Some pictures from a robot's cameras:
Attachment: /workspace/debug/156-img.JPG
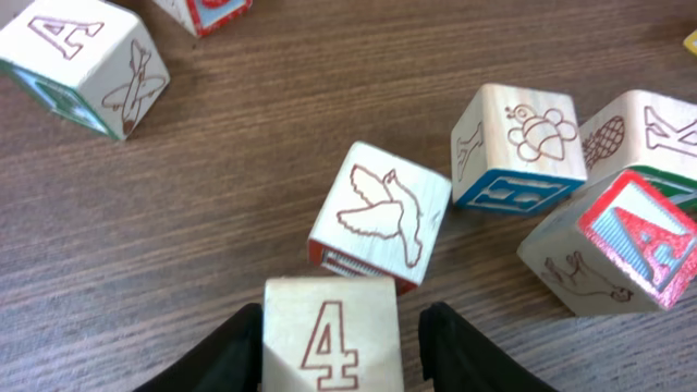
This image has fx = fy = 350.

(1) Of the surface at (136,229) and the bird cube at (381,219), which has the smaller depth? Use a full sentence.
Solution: Depth-wise, of the surface at (136,229) and the bird cube at (381,219), the nearer is the bird cube at (381,219).
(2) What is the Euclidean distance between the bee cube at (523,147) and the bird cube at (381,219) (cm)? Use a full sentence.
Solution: The bird cube at (381,219) lies at a distance from the bee cube at (523,147) of about 4.9 cm.
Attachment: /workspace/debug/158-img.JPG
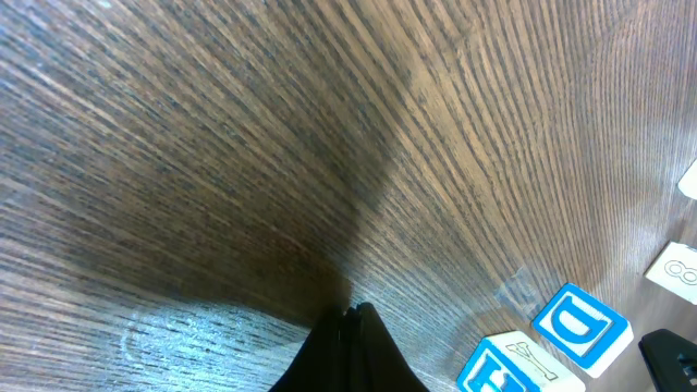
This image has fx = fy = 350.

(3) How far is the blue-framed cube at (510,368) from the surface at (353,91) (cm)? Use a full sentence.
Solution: The blue-framed cube at (510,368) and the surface at (353,91) sit about 13.8 cm from each other.
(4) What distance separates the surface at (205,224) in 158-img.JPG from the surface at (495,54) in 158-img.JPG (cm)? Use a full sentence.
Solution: In the real scene, the surface at (205,224) in 158-img.JPG and the surface at (495,54) in 158-img.JPG are separated by 7.4 cm, point to point.
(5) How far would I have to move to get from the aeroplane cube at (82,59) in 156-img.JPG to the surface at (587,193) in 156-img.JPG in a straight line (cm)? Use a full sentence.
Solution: Between the aeroplane cube at (82,59) in 156-img.JPG and the surface at (587,193) in 156-img.JPG, the distance is 15.7 cm.
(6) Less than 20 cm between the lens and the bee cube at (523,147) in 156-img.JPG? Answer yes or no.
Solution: Yes.
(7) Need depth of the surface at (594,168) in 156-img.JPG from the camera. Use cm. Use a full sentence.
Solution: In camera coordinates, the surface at (594,168) in 156-img.JPG has a depth of 12.1 cm.
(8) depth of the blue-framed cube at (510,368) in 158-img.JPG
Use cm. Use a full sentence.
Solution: The blue-framed cube at (510,368) in 158-img.JPG sits 14.7 cm from the camera.
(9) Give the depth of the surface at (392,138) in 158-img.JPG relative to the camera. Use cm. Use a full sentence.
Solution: The range from the camera to the surface at (392,138) in 158-img.JPG is 7.9 cm.
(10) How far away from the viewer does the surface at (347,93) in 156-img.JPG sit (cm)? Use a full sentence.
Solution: The surface at (347,93) in 156-img.JPG appears at a camera distance of 14.2 cm.
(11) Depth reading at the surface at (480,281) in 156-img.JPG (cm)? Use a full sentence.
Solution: The scene depth at the surface at (480,281) in 156-img.JPG is 11.7 cm.
